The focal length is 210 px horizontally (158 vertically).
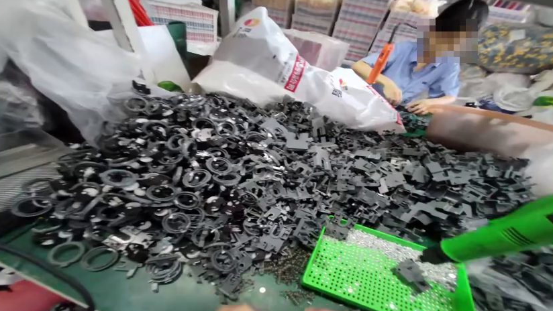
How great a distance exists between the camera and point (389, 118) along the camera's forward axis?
649 millimetres

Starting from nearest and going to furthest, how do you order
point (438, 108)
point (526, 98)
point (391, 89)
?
point (438, 108), point (391, 89), point (526, 98)

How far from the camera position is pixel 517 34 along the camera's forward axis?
150.0 centimetres

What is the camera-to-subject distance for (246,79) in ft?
1.791

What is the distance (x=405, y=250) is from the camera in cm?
34.4

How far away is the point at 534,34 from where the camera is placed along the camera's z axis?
1402 millimetres

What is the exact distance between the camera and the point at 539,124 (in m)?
0.394

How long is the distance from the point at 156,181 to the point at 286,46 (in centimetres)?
59.3

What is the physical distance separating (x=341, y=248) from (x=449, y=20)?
116.3cm

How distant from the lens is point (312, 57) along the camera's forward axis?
6.521 feet

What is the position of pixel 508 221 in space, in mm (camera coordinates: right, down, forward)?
(201, 76, 159)

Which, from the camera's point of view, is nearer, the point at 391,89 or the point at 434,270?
the point at 434,270

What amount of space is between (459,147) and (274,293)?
644 mm

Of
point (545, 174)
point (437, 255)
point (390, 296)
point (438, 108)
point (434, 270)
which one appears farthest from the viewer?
point (438, 108)

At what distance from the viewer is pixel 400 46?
101.3 cm

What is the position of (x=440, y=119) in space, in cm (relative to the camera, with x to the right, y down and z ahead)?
(46.6, -13.5, 56.6)

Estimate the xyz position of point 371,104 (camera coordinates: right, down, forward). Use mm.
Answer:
(293, -207, 636)

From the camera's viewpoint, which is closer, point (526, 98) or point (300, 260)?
point (300, 260)

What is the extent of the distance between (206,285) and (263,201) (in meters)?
0.169

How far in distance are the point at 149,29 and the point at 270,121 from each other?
0.350 meters

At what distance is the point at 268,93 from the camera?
554 mm

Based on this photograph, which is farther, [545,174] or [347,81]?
[347,81]

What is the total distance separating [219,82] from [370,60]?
2.635 feet
